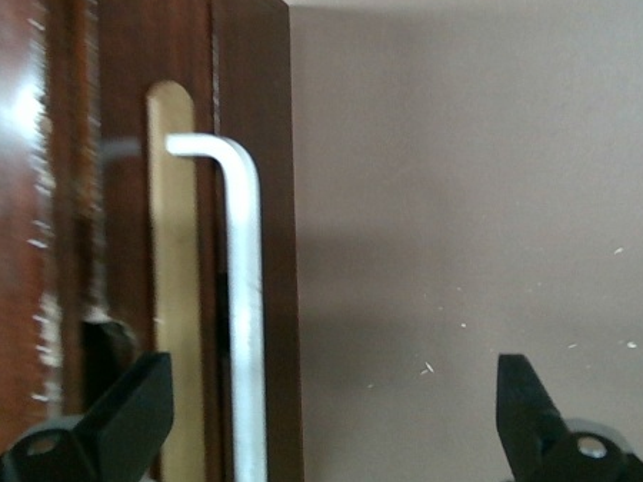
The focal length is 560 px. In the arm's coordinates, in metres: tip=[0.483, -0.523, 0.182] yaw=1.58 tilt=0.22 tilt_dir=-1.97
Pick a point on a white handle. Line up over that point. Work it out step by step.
White handle: pixel (242, 182)
Going straight down, the gripper lands at: (413, 271)
Gap right in the image ≈ -0.041 m
Gap up in the image ≈ 0.059 m
Image right, in the arm's axes = (cos(yaw), sin(yaw)) = (cos(1.58), sin(1.58)) = (-0.009, 1.000)
Image up, in the arm's axes = (-sin(yaw), cos(yaw)) = (-1.000, -0.009)
Move = gap right × image right + gap up × image up = -0.041 × (-0.009, 1.000) + 0.059 × (-1.000, -0.009) = (-0.059, -0.042) m
Target = tip + move = (0.483, -0.523) + (-0.059, -0.042) = (0.424, -0.565) m
Length of the move = √((-0.059)² + (-0.042)²) = 0.072 m
Lined up before the move (within 0.02 m)? 0.072 ≥ 0.02, so no
